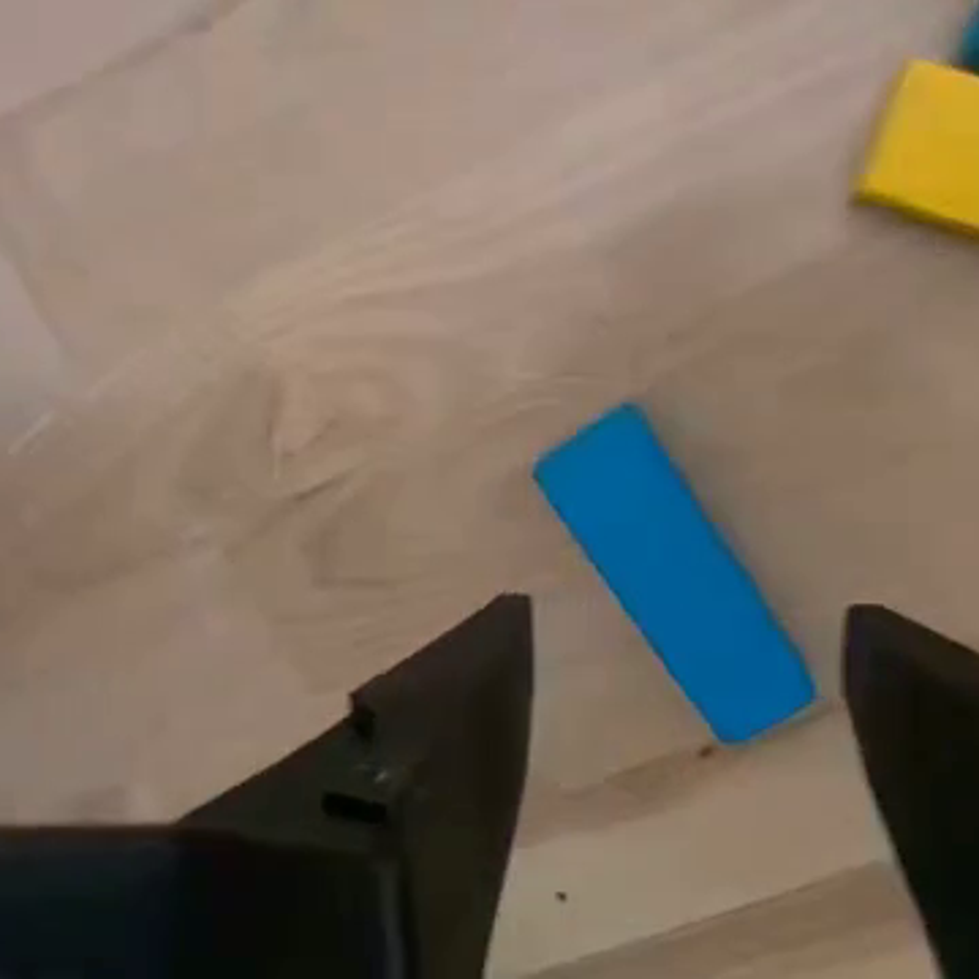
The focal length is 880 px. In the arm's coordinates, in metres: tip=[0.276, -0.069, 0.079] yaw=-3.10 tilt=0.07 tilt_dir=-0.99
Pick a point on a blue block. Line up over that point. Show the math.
Blue block: at (670, 569)
Where the gripper would land: (675, 491)
Error right in the image ≈ -0.001 m
Error up in the image ≈ -0.017 m
Image right, in the arm's axes = (cos(yaw), sin(yaw)) = (cos(-3.10), sin(-3.10)) = (-0.999, -0.042)
Image up, in the arm's axes = (-sin(yaw), cos(yaw)) = (0.042, -0.999)
Move = error right × image right + error up × image up = -0.001 × (-0.999, -0.042) + (-0.017) × (0.042, -0.999) = (0.000, 0.017) m
Target = tip + move = (0.276, -0.069) + (0.000, 0.017) = (0.276, -0.052) m
Length of the move = √(0.000² + 0.017²) = 0.017 m
Already lined up (within 0.02 m)? 0.017 < 0.02, so yes
